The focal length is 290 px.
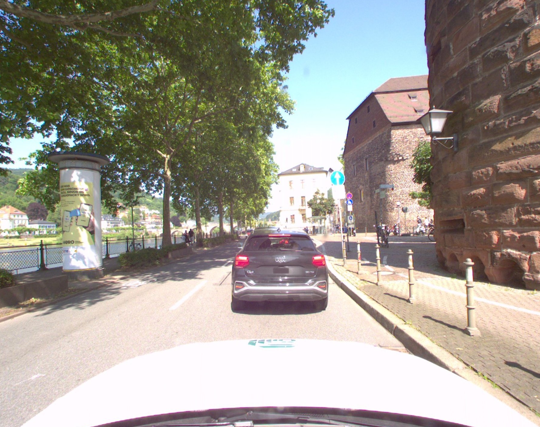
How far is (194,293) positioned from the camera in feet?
22.4

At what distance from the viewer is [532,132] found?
5192 millimetres

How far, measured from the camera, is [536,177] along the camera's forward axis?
5.14 meters

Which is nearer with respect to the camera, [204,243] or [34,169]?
[34,169]

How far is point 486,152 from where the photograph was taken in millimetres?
5908

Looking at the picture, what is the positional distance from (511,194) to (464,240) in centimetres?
140

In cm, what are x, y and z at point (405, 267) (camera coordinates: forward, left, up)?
(839, -389, -156)

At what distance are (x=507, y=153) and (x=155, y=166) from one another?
2234cm

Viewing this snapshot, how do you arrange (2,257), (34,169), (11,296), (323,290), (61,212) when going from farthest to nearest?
1. (34,169)
2. (2,257)
3. (61,212)
4. (11,296)
5. (323,290)

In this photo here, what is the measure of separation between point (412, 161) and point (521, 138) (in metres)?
15.4

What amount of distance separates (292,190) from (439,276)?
62.8m

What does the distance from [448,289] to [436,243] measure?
2789mm

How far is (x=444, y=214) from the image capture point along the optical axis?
23.8ft

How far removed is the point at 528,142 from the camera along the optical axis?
5240 mm

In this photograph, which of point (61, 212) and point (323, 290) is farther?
point (61, 212)

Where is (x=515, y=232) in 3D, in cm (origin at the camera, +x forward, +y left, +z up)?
(541, -451, -35)

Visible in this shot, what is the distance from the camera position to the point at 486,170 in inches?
232

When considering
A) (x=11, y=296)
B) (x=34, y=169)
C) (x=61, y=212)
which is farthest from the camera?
(x=34, y=169)

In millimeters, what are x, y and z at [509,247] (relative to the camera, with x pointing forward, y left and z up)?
(5546, -4509, -646)

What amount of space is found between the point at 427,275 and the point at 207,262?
9420mm

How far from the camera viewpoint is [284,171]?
234ft

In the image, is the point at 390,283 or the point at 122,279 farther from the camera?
the point at 122,279

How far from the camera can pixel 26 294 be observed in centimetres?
679
